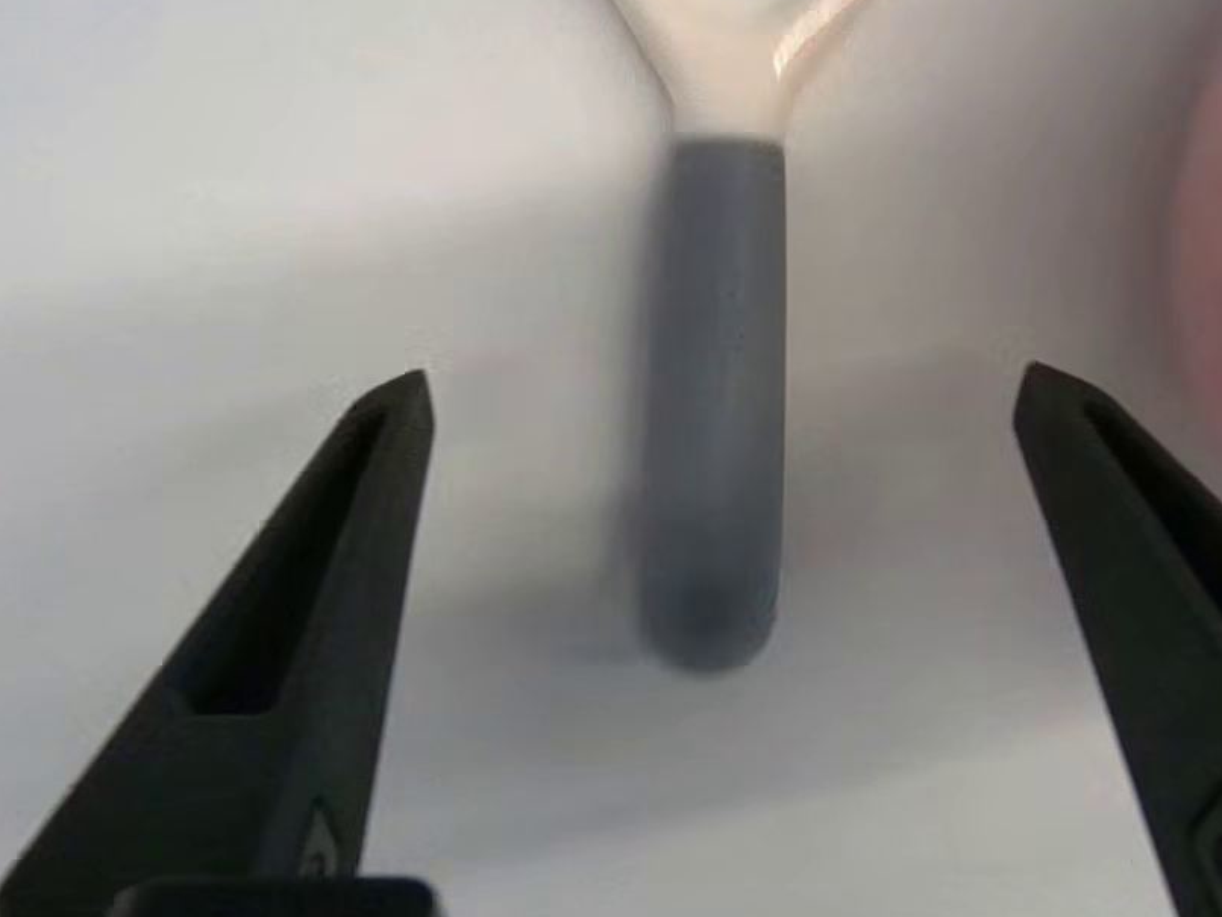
Prompt: Length of the grey handle at pixel (711, 470) (inches)? Just the number.
Response: 3.6

Prompt: I'm wondering whether the grey handle at pixel (711, 470) is less wide than 1.7 inches. (Y/N)
Response: Y

